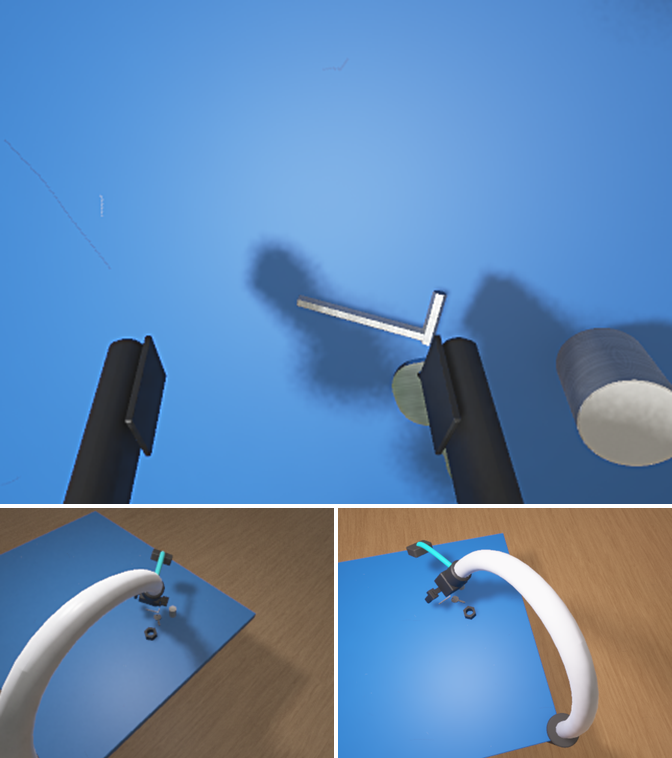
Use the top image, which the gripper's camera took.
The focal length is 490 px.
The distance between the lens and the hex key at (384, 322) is 173 millimeters.
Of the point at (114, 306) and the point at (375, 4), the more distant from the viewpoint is the point at (114, 306).
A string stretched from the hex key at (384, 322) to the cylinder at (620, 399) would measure 71 millimeters.
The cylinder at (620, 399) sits 131 millimeters from the camera.
